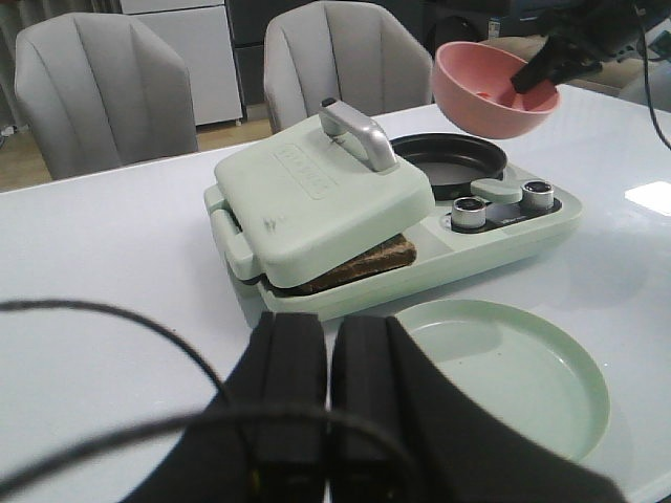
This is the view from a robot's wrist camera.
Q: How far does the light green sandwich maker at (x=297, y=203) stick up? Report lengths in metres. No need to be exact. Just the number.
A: 0.17
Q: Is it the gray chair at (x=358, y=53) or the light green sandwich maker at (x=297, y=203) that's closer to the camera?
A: light green sandwich maker
